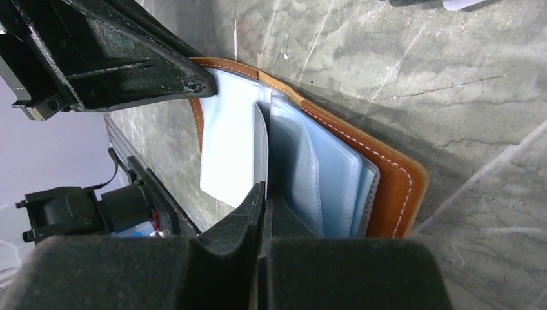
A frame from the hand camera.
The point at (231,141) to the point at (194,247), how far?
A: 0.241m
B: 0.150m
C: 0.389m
B: 0.150m

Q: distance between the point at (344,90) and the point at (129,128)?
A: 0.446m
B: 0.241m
A: 0.446m

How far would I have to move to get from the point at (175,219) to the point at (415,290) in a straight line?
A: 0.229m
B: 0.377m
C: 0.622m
B: 0.377m

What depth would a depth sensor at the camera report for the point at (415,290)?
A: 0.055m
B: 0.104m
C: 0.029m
C: 0.029m

